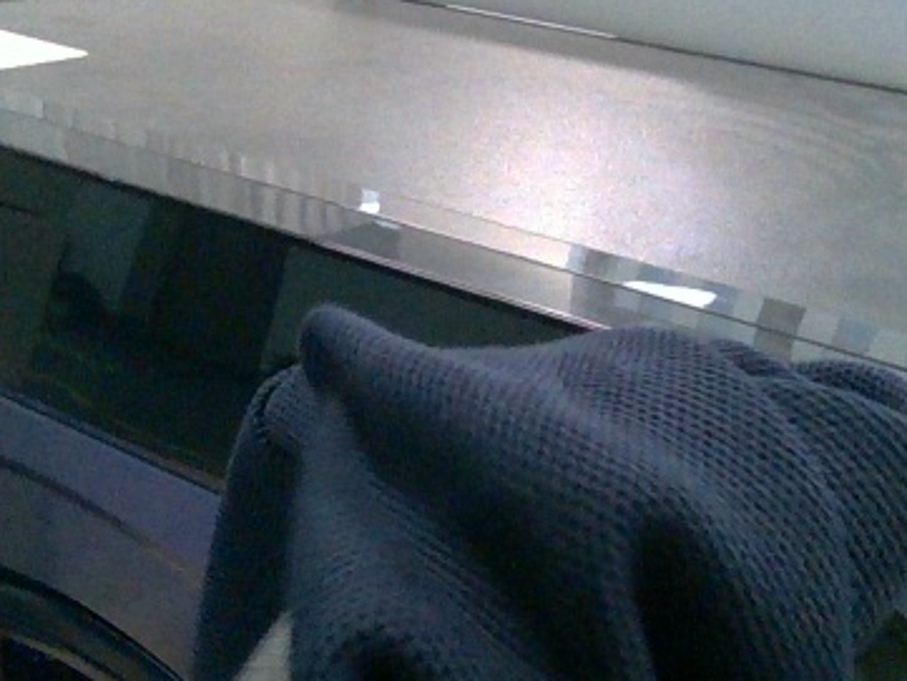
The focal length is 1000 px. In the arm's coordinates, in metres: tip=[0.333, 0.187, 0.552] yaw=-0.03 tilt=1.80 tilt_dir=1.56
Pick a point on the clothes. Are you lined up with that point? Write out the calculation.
Clothes: at (629, 503)
Spot straight below the gripper: below the picture
Error right in the picture: about 0.001 m
Error up in the picture: about -0.035 m (measured parallel to the ground, though from here the point appears above the landing spot)
Picture right, in the arm's axes = (cos(yaw), sin(yaw)) = (cos(-0.03), sin(-0.03)) = (1.000, -0.030)
Picture up, in the arm's axes = (-sin(yaw), cos(yaw)) = (0.030, 1.000)
Move = error right * picture right + error up * picture up = 0.001 * (1.000, -0.030) + (-0.035) * (0.030, 1.000) = (0.000, -0.035) m
Target = tip + move = (0.333, 0.187) + (0.000, -0.035) = (0.333, 0.152) m
Length of the move = sqrt(0.000^2 + (-0.035)^2) = 0.035 m
Lined up (within 0.02 m)? 0.035 >= 0.02, so no
